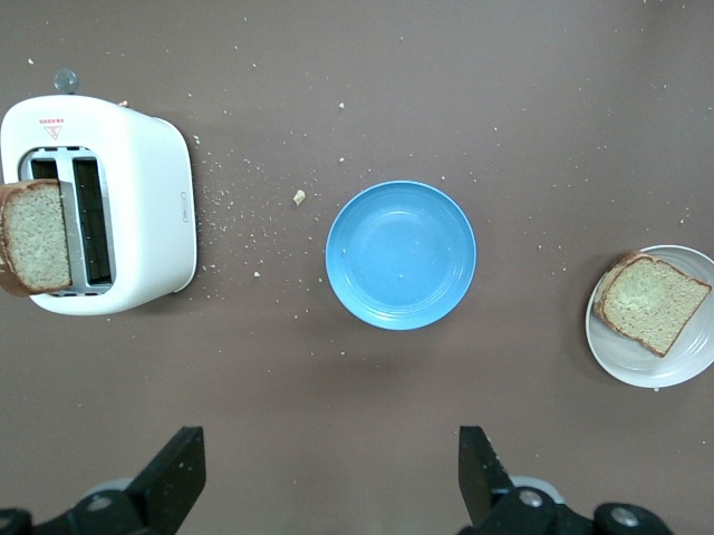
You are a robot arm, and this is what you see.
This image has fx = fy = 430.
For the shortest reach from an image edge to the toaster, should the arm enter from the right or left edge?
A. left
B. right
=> A.
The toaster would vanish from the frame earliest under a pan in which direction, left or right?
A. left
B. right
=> B.
